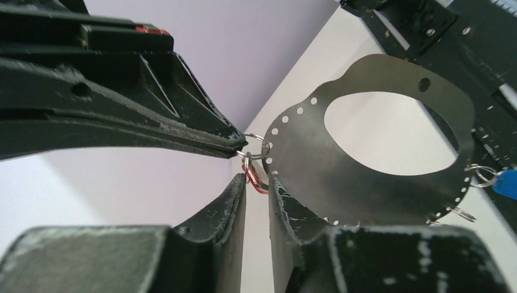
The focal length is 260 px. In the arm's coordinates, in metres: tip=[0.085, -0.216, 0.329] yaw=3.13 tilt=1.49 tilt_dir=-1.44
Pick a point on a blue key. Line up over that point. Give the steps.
Blue key: at (505, 186)
Where the gripper would land: (509, 237)
Error right in the image ≈ 0.018 m
Error up in the image ≈ 0.053 m
Image right, in the arm's axes = (cos(yaw), sin(yaw)) = (cos(3.13), sin(3.13)) = (-1.000, 0.012)
Image up, in the arm's axes = (-sin(yaw), cos(yaw)) = (-0.012, -1.000)
Move = error right × image right + error up × image up = 0.018 × (-1.000, 0.012) + 0.053 × (-0.012, -1.000) = (-0.019, -0.053) m
Target = tip + move = (0.085, -0.216) + (-0.019, -0.053) = (0.066, -0.269) m
Length of the move = √((-0.019)² + (-0.053)²) = 0.056 m
Lined up before moving (within 0.02 m)? 0.056 ≥ 0.02, so no
